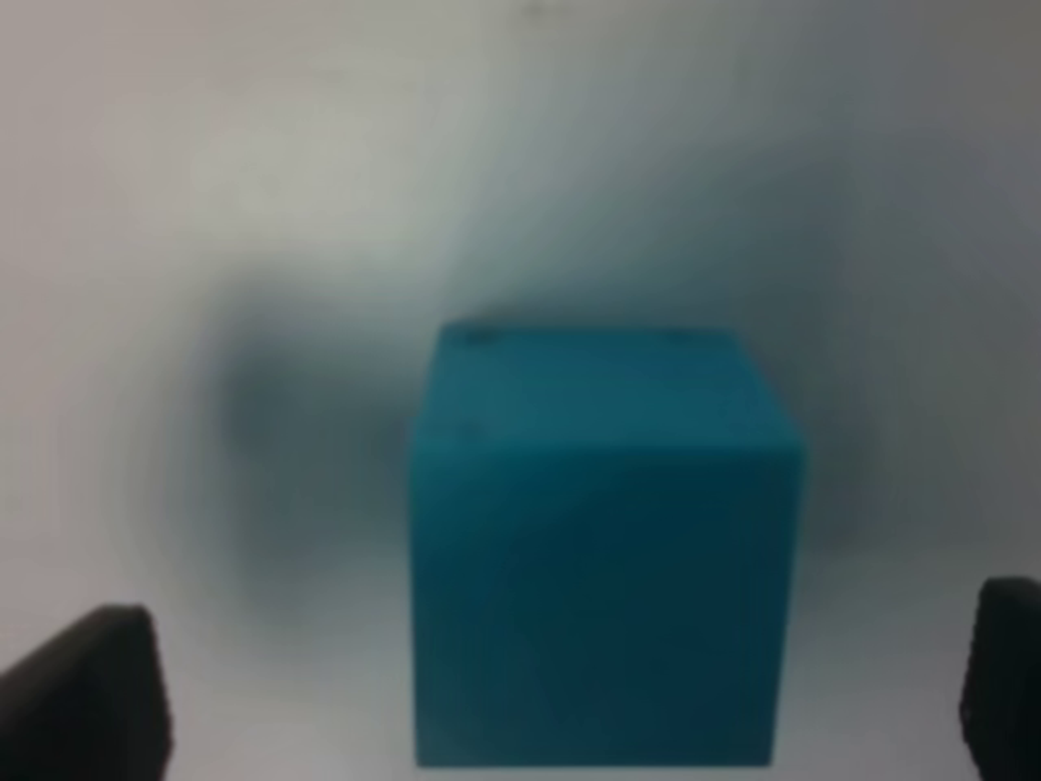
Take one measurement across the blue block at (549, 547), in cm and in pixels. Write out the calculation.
Actual span ≈ 3.9 cm
Endpoints: (412, 545), (793, 552)
Apparent span = sqrt((793 - 412)^2 + (552 - 545)^2) = 381 px
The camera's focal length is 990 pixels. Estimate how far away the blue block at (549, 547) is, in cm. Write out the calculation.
Distance from the camera = focal length * actual span / apparent span = 990 * 3.9 / 381 = 10.1 cm
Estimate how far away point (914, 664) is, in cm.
14.0
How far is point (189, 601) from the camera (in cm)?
13.5
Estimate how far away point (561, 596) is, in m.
0.103
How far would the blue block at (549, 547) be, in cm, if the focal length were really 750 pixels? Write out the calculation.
Distance from the camera = focal length * actual span / apparent span = 750 * 3.9 / 381 = 7.7 cm
